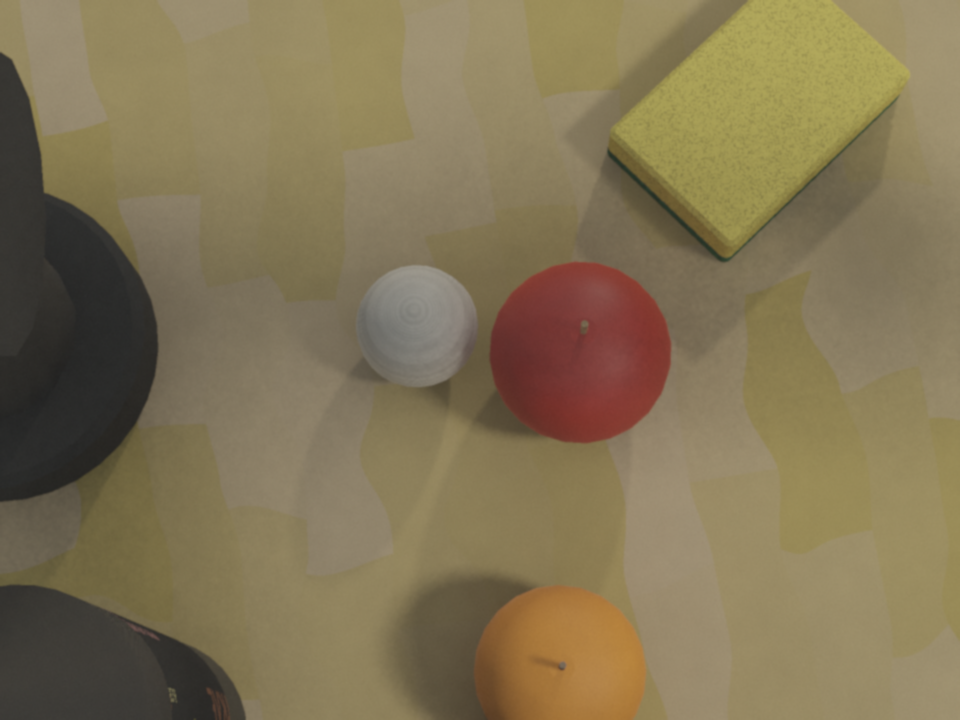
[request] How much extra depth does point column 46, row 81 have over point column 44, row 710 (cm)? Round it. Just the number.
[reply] 29
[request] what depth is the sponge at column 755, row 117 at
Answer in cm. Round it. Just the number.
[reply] 68
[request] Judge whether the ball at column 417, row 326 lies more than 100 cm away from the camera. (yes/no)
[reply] no
